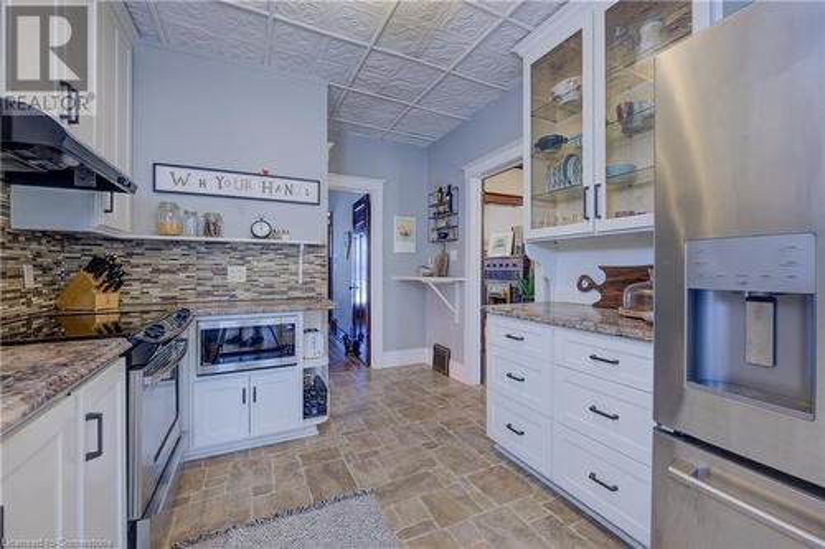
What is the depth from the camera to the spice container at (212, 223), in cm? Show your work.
Edge pixels: (212, 212), (212, 237)
Real size across the line of sight ≈ 17.7 cm
Size in the image = 237 − 212 = 25 px
Focal length ≈ 350 px
Distance from the camera = focal length × real size / size in the image = 350 × 17.7 / 25 = 247.8 cm
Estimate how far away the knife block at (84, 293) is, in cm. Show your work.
Edge pixels: (57, 296), (119, 297)
Real size across the line of sight ≈ 34.0 cm
Size in the image = √((119 − 57)² + (297 − 296)²) = 62 px
Distance from the camera = focal length × real size / size in the image = 350 × 34.0 / 62 = 191.9 cm
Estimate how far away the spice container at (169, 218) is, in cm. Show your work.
Edge pixels: (169, 202), (169, 235)
Real size across the line of sight ≈ 22.5 cm
Size in the image = 235 − 202 = 33 px
Distance from the camera = focal length × real size / size in the image = 350 × 22.5 / 33 = 238.6 cm
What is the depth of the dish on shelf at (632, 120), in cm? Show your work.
Edge pixels: (615, 118), (654, 118)
Real size across the line of sight ≈ 19.4 cm
Size in the image = 654 − 615 = 39 px
Distance from the camera = focal length × real size / size in the image = 350 × 19.4 / 39 = 174.1 cm
